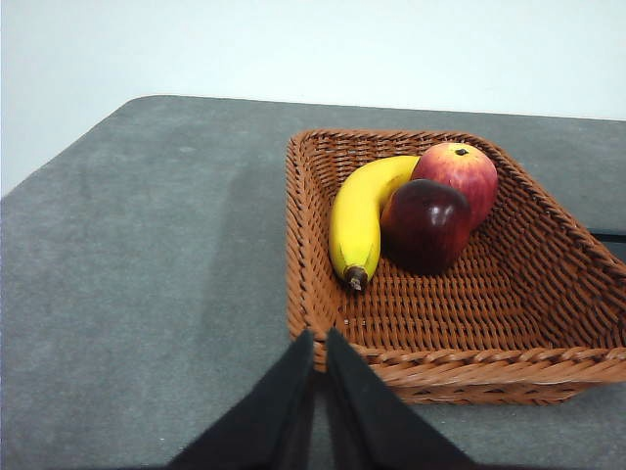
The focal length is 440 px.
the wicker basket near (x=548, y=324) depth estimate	0.281 meters
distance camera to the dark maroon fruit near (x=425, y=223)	0.300 meters
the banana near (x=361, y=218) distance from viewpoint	0.313 meters
